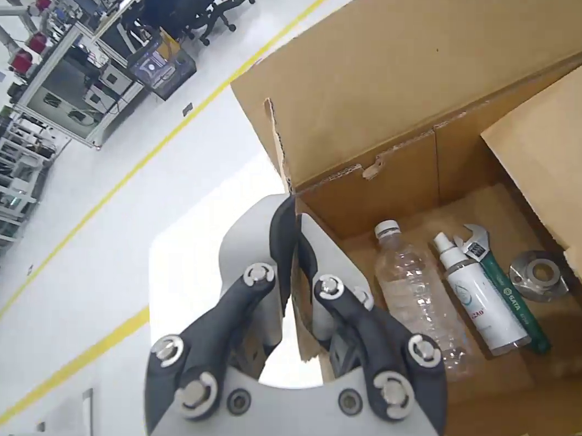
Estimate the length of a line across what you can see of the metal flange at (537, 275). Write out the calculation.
Real span ~ 4.6 cm
Opposite edges: (513, 284), (561, 268)
Span in the image = sqrt((561 - 513)**2 + (284 - 268)**2) = 51 px
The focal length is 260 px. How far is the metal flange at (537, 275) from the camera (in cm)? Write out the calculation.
Depth = focal length * real span / span in the image = 260 * 4.6 / 51 = 23.5 cm
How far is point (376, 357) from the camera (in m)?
0.07
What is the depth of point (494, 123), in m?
0.22
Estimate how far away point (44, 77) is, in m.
2.45
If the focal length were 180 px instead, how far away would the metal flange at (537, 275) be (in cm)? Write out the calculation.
Depth = focal length * real span / span in the image = 180 * 4.6 / 51 = 16.2 cm
